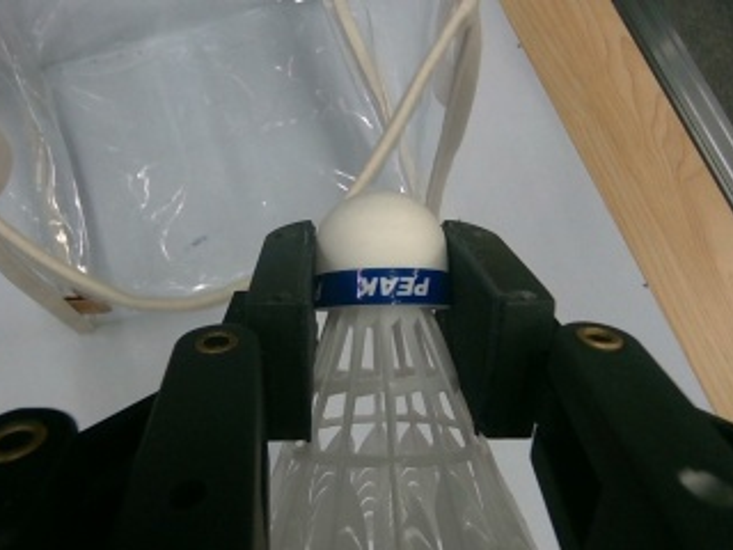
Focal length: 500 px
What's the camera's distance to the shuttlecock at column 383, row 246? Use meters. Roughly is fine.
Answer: Somewhere near 0.10 meters.
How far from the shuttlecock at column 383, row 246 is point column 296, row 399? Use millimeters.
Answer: About 37 millimeters, straight-line.
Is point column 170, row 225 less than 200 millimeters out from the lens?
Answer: no
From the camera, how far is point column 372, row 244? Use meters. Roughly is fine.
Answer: I'd estimate 0.10 meters.
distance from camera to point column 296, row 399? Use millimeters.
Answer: 84 millimeters.
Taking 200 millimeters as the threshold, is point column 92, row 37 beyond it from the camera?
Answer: yes
